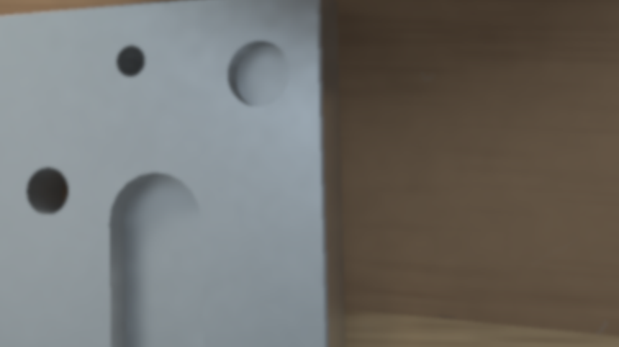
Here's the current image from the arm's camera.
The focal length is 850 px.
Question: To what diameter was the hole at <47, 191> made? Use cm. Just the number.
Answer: 1

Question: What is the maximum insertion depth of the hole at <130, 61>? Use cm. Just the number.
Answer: 1

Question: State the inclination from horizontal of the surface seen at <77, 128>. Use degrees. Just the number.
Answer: 0

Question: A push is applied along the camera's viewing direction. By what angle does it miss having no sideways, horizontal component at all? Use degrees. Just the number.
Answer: 18

